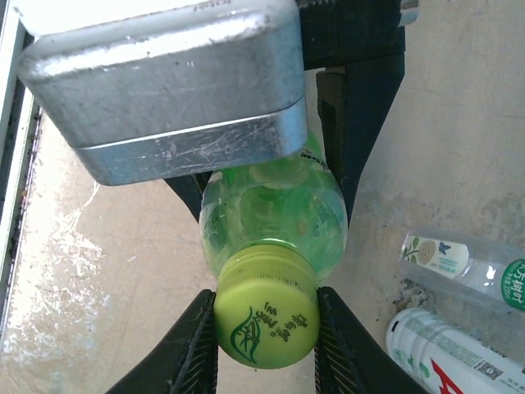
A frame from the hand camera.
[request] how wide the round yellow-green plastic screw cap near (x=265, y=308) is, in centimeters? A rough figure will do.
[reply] Approx. 3cm
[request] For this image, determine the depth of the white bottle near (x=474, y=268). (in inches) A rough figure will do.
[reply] Approx. 10in
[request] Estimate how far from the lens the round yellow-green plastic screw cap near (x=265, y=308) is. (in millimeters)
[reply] Approx. 80mm
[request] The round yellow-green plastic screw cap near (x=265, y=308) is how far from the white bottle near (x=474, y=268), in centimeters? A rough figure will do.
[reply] Approx. 25cm
